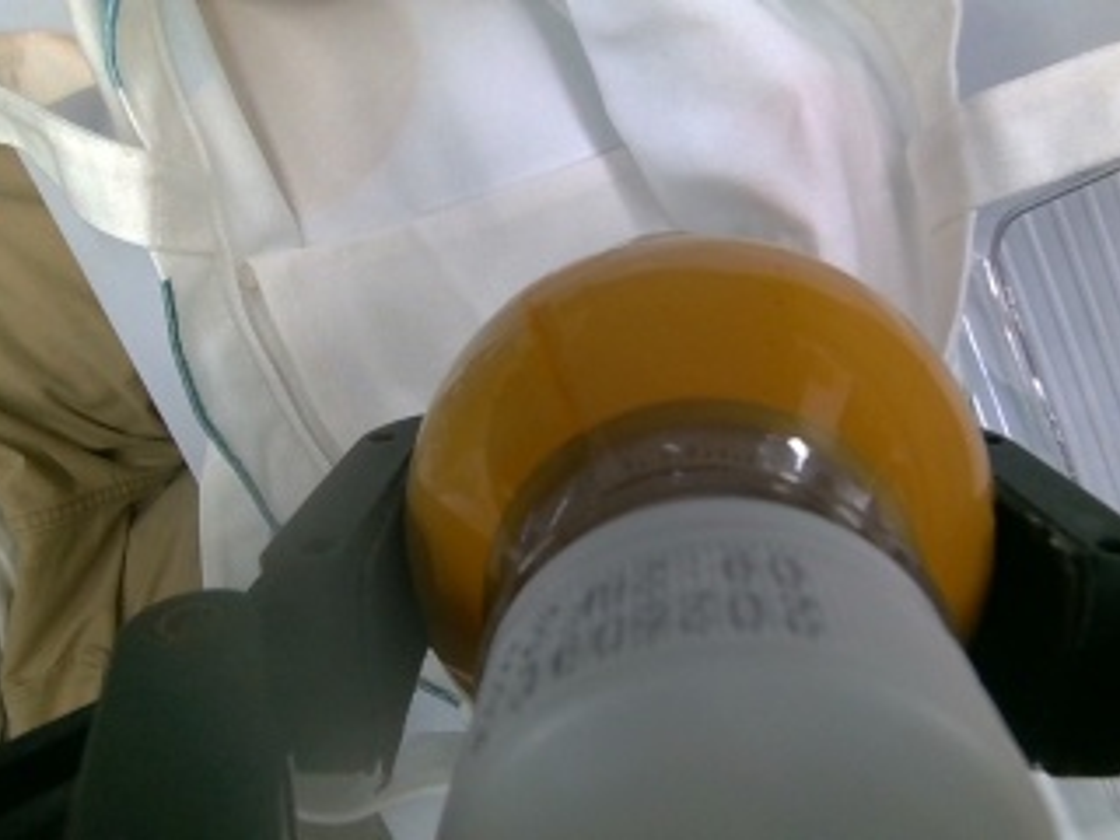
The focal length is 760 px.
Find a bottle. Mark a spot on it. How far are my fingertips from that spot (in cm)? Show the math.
Where the fingertips would meet: pixel (668, 463), depth ≈ 11.2 cm
Bottle: pixel (698, 481), depth ≈ 7.1 cm
Ahead = object depth − fingertip depth = 7.1 − 11.2 = -4.1 cm
Right of the fingertips ≈ 0.0 cm
Down from the fingertips ≈ -0.1 cm
Total distance = √(ahead² + right² + down²) = √((-4.1)² + 0.0² + (-0.1)²) = 4.1 cm
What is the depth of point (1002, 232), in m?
0.25
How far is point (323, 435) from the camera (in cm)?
23.3
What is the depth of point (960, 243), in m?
0.17
